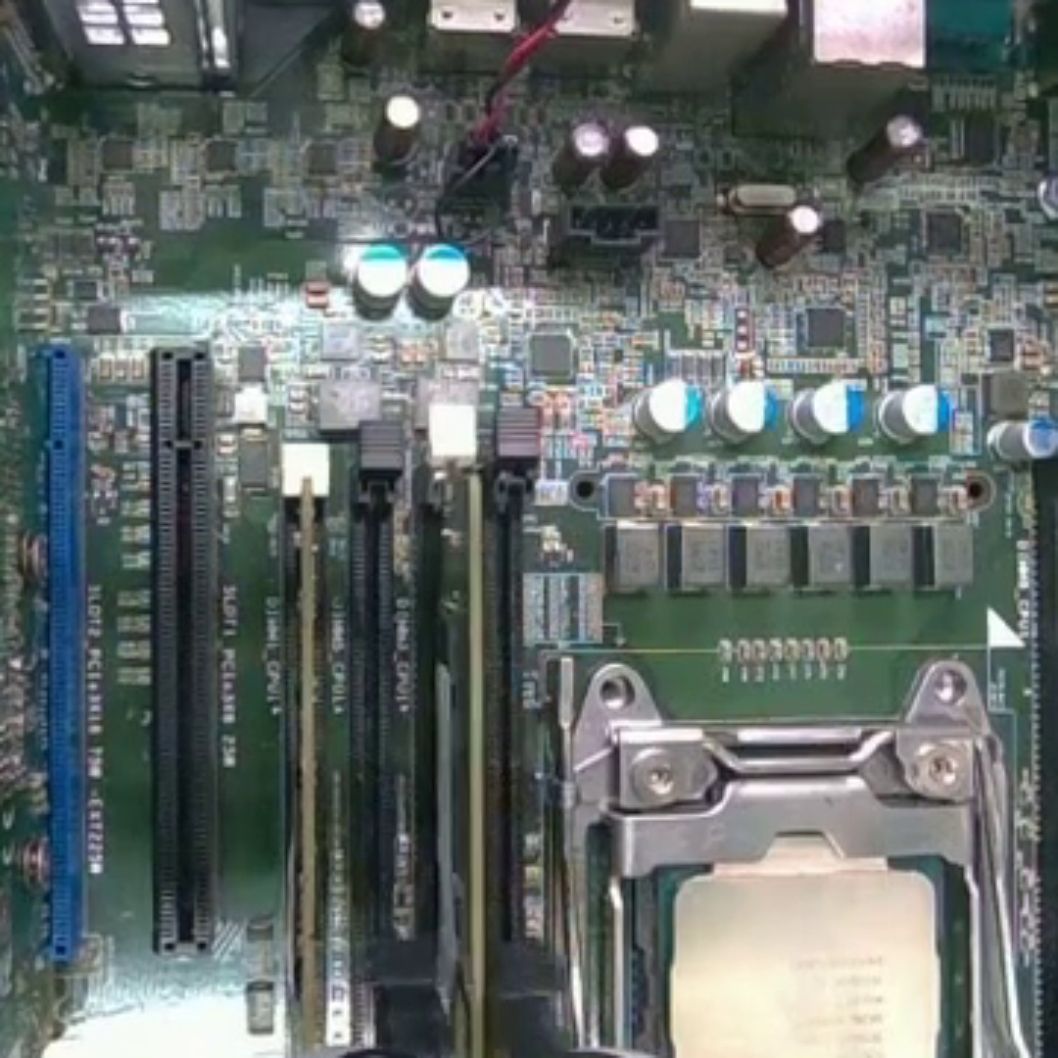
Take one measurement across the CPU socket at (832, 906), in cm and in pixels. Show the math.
Physical span ≈ 7.4 cm
Edge pixels: (559, 906), (1012, 906)
Apparent span = 1012 − 559 = 453 px
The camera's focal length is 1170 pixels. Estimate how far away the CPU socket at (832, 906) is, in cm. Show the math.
Distance from the camera = focal length × physical span / apparent span = 1170 × 7.4 / 453 = 19.1 cm
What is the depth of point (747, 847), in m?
0.180
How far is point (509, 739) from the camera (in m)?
0.180
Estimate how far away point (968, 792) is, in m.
0.185
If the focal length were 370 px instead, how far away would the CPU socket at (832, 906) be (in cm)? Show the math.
Distance from the camera = focal length × physical span / apparent span = 370 × 7.4 / 453 = 6.0 cm
